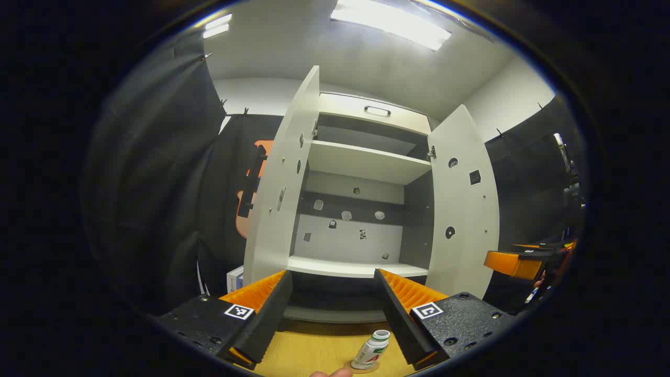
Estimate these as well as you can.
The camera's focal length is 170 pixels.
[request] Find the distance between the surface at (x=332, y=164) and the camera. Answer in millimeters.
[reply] 689
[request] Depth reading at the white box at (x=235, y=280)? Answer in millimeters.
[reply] 419
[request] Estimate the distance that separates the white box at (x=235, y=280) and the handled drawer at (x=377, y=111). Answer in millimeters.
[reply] 895
